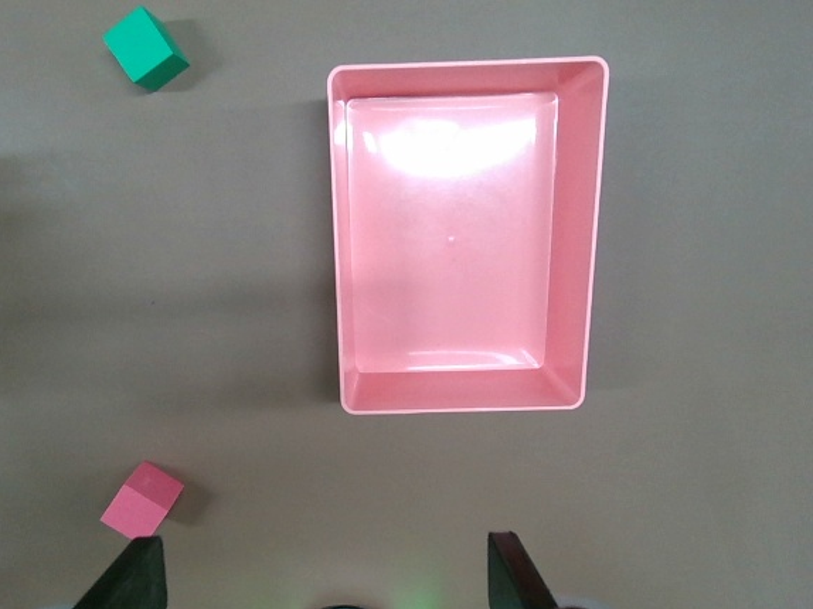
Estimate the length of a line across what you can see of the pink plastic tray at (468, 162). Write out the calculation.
Physical size ≈ 32.4 cm
Edge pixels: (467, 63), (476, 410)
Apparent size = sqrt((476 - 467)^2 + (410 - 63)^2) = 347 px
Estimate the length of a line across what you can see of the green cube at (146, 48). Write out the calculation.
Physical size ≈ 5.4 cm
Edge pixels: (122, 67), (167, 33)
Apparent size = sqrt((167 - 122)^2 + (67 - 33)^2) = 56 px
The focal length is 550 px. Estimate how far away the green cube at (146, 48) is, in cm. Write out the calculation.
Depth = focal length * physical size / apparent size = 550 * 5.4 / 56 = 53.0 cm
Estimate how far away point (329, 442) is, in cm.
66.9
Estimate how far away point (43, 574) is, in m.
0.731
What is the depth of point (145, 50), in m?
0.510
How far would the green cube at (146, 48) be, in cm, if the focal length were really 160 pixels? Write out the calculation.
Depth = focal length * physical size / apparent size = 160 * 5.4 / 56 = 15.4 cm
